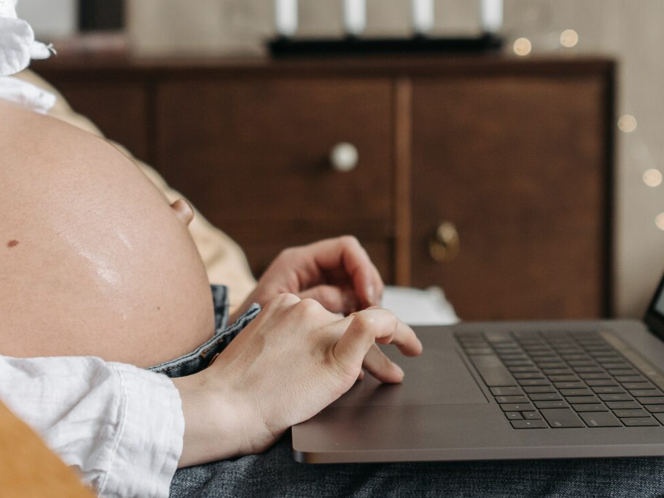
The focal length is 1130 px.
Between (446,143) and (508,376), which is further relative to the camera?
(446,143)

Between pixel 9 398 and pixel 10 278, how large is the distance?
12 centimetres

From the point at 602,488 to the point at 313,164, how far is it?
4.00 ft

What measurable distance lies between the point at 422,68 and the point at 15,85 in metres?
1.01

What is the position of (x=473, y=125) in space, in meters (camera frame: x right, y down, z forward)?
(0.23, -0.20, 1.84)

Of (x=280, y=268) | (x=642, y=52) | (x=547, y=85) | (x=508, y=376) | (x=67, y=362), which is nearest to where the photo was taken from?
(x=67, y=362)

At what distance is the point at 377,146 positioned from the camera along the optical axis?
1.84 metres

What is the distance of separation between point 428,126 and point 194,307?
1.06 m

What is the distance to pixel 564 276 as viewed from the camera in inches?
74.3

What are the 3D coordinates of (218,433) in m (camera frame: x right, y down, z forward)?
(-0.07, 0.11, 0.69)

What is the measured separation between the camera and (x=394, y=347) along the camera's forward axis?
0.87m

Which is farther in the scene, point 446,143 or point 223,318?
point 446,143

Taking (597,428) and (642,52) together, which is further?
(642,52)

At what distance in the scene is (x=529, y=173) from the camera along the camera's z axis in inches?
72.9

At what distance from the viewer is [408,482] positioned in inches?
26.9

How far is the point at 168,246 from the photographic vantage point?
32.9 inches

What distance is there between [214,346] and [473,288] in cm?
114

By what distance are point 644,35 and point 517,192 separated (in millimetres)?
606

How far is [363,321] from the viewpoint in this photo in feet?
2.27

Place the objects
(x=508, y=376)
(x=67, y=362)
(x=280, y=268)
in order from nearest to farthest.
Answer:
(x=67, y=362) → (x=508, y=376) → (x=280, y=268)

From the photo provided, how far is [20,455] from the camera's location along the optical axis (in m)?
0.38

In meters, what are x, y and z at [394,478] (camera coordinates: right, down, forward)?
(0.04, 0.14, 0.68)

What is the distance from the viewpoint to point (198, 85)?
1.82 meters
